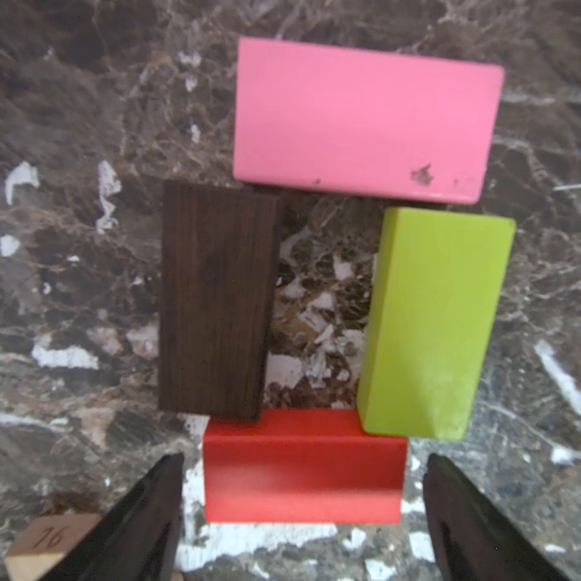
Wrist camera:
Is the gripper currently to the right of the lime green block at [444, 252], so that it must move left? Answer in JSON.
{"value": false}
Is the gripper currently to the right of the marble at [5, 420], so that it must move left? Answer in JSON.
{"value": true}
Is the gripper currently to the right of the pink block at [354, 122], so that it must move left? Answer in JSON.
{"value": false}
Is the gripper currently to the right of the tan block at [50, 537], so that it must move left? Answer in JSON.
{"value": true}
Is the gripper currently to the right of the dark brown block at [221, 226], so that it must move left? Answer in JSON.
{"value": true}
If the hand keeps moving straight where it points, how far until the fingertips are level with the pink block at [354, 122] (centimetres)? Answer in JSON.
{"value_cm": 2}
